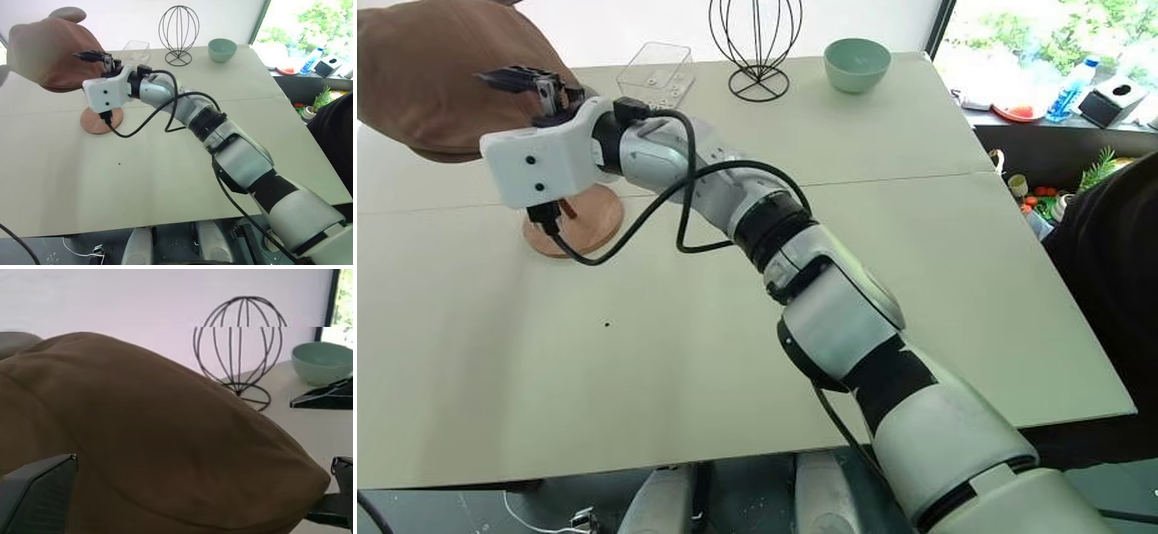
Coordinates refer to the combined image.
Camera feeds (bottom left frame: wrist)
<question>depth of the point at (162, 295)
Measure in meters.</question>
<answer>0.761</answer>
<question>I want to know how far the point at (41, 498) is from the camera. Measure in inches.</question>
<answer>3.1</answer>
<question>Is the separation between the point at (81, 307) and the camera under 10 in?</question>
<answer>Nope</answer>
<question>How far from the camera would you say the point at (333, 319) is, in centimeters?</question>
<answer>98.6</answer>
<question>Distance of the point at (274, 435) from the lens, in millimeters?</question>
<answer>200</answer>
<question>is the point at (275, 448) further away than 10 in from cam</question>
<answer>Nope</answer>
